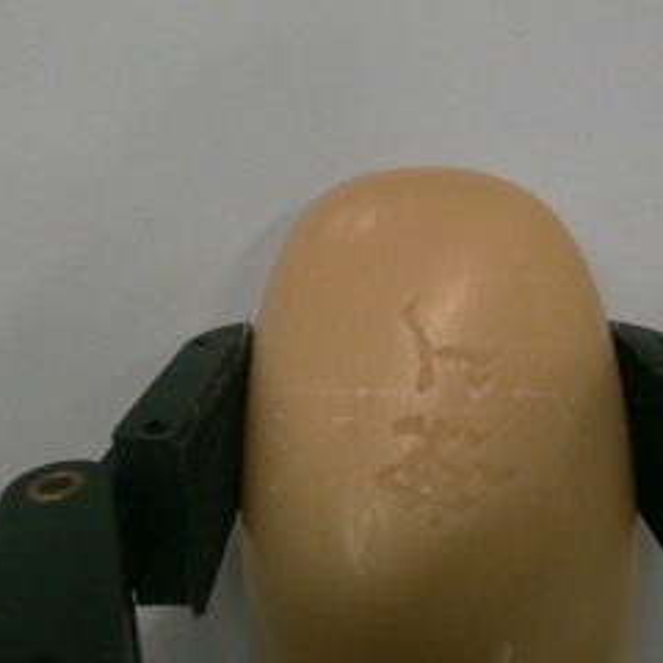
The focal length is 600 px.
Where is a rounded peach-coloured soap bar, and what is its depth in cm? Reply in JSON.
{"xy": [440, 537], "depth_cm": 7.2}
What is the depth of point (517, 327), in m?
0.08
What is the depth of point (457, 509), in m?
0.07
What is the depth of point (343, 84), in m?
0.13
